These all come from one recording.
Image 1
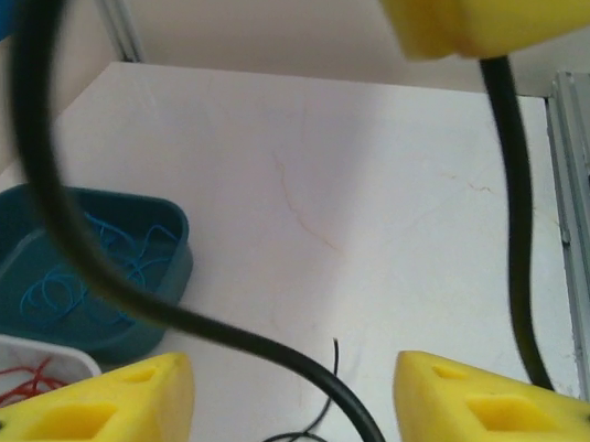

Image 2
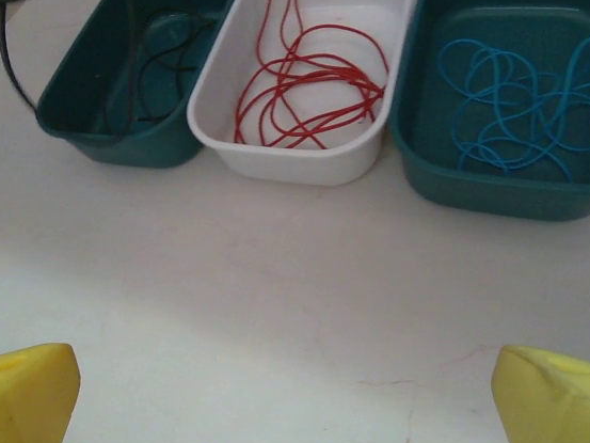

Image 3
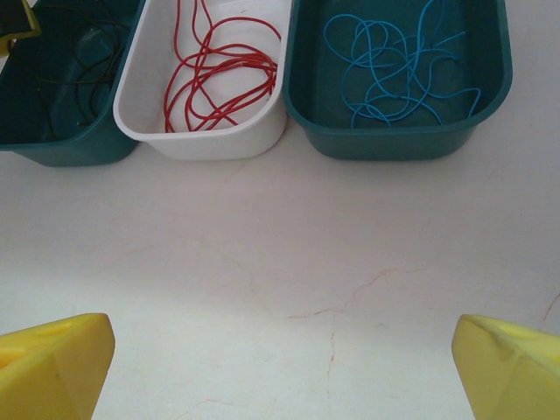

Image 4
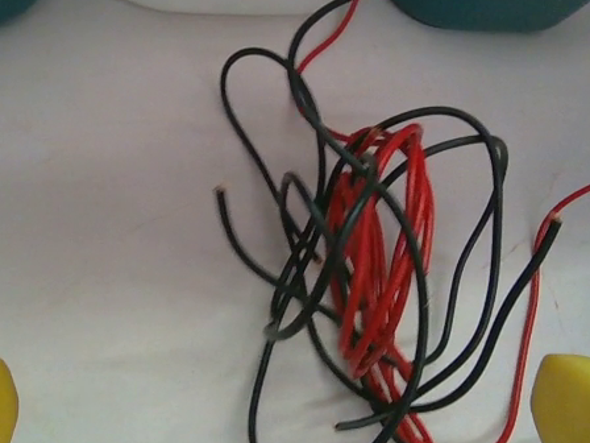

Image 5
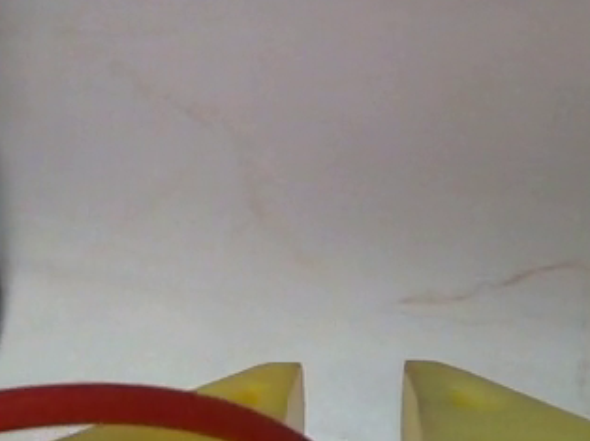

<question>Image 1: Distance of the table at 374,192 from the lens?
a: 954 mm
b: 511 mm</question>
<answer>b</answer>
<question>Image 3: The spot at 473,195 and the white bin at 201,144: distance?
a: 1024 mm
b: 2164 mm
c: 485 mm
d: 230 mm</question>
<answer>d</answer>
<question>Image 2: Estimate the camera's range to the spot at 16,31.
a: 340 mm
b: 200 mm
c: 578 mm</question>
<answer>c</answer>
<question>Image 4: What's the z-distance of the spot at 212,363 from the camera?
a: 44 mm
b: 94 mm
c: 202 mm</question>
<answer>c</answer>
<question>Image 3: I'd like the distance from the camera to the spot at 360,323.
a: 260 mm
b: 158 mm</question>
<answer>a</answer>
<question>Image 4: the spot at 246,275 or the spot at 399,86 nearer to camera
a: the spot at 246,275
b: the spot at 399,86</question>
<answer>a</answer>
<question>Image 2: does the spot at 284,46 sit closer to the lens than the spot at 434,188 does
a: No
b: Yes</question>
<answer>a</answer>
